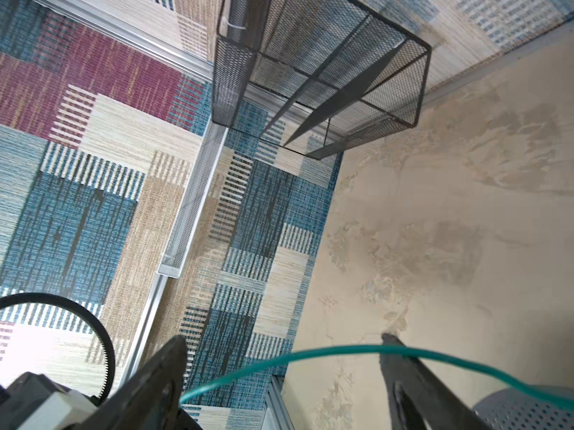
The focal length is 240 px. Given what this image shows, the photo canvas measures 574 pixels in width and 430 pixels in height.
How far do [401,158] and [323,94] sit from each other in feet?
0.816

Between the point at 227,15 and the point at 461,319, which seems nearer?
the point at 461,319

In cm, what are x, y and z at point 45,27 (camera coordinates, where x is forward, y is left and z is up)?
(55.0, 56.2, 41.0)

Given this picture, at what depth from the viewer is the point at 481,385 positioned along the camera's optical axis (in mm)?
269

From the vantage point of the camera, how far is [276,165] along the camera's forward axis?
0.737 m

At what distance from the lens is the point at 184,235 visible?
0.612m

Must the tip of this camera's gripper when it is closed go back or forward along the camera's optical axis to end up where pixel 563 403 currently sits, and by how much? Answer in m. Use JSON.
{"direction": "forward", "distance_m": 0.070}

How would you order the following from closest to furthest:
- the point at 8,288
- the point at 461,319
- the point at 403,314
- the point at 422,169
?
the point at 461,319, the point at 403,314, the point at 422,169, the point at 8,288

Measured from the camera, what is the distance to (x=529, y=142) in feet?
0.960

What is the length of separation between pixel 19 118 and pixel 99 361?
569mm

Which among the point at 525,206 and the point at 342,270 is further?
the point at 342,270

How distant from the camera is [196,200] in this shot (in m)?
0.610

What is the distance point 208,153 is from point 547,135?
605mm

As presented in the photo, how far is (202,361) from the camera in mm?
687

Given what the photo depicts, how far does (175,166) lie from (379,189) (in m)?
0.521

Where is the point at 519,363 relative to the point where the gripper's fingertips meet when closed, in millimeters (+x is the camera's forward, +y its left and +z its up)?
(152, -235, -90)

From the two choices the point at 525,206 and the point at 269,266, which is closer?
the point at 525,206

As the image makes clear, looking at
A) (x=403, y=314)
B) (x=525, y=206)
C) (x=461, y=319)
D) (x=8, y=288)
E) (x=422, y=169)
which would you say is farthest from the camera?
(x=8, y=288)

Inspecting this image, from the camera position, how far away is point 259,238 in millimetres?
727

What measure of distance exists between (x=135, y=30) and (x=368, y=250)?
736mm

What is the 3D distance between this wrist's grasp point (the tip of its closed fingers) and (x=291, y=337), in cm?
74.4

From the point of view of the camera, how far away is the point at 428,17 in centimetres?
36.1

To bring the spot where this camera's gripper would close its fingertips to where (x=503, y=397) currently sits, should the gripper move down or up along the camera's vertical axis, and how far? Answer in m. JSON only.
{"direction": "down", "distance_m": 0.089}

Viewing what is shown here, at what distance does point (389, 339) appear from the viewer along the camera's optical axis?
0.100 m

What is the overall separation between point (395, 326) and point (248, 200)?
18.85 inches

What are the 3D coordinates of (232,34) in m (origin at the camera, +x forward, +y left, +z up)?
(0.445, 0.102, 0.315)

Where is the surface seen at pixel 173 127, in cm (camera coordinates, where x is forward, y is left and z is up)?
(64.4, 30.7, 22.1)
